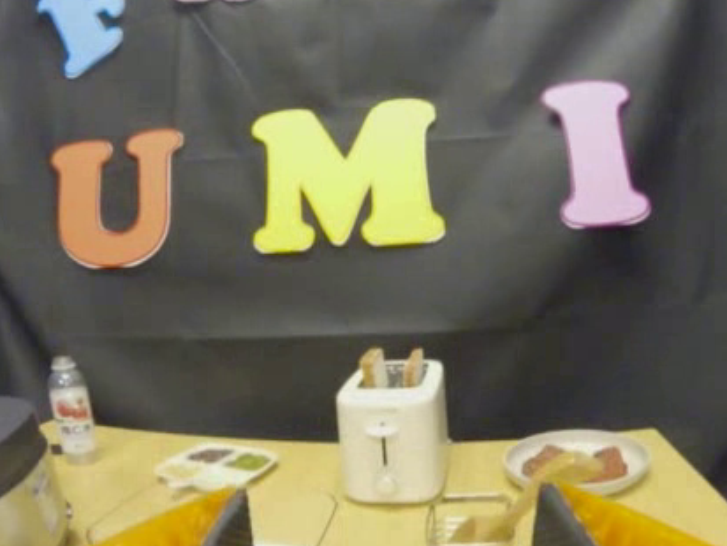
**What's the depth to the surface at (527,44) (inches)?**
I'd estimate 38.8 in.

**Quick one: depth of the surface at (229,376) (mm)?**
The depth is 1040 mm.

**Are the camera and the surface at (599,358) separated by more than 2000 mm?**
No

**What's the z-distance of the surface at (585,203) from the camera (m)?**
Maybe 0.923 m.

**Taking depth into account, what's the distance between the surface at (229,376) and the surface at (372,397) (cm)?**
Straight line: 46.0 cm.

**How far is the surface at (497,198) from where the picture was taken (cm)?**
The camera is 97.1 cm from the surface at (497,198).

